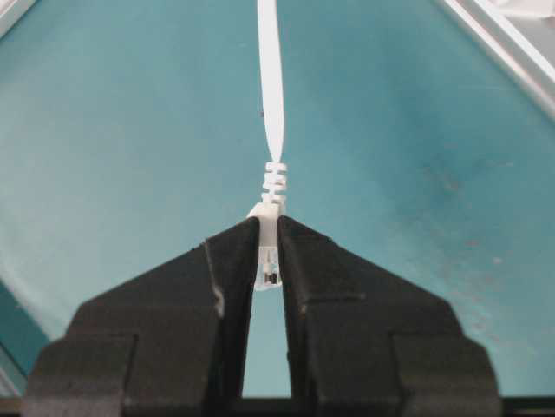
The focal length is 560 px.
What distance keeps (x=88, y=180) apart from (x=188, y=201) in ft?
0.155

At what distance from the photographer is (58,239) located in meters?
0.254

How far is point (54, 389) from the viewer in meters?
0.069

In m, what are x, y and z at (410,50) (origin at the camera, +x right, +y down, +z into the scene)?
(0.055, -0.067, 0.228)

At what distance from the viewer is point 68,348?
0.242 feet

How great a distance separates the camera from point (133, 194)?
248mm

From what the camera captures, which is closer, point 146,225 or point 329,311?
point 329,311

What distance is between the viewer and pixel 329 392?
7.0 centimetres

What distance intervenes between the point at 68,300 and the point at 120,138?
0.076 metres

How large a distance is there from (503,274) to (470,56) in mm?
88

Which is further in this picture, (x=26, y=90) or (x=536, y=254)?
(x=26, y=90)

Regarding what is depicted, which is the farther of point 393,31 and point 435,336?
point 393,31

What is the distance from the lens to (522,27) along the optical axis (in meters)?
0.200

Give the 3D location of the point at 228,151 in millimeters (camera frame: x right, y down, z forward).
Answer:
(-19, -28, 241)

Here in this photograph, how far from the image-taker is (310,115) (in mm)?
235

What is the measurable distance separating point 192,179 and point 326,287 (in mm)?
159

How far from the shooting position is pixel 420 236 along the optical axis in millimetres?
227
